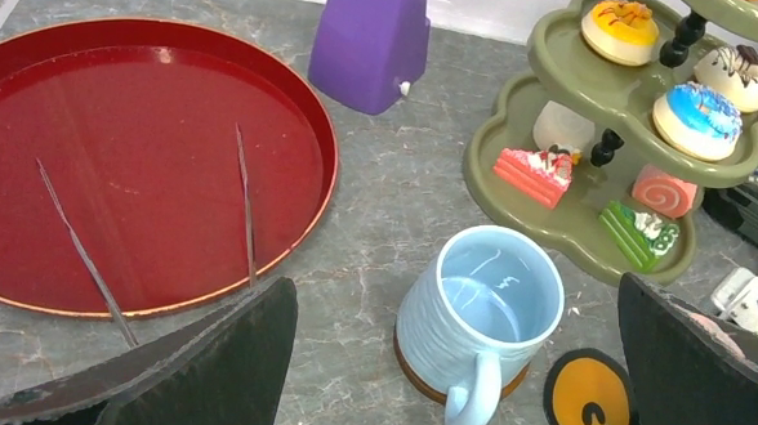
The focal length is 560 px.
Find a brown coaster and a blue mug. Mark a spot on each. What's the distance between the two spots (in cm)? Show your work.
Brown coaster: pixel (424, 390), depth ≈ 39.8 cm
Blue mug: pixel (482, 307), depth ≈ 44.3 cm
Gap in the image plane ≈ 6.8 cm
Depth gap = 44.3 − 39.8 = 4.5 cm
Total distance = √(gap in the image plane² + depth gap²) = √(6.8² + 4.5²) = 8.2 cm
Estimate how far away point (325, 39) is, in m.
0.517
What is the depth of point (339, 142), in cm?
52.2
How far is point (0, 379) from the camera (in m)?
0.337
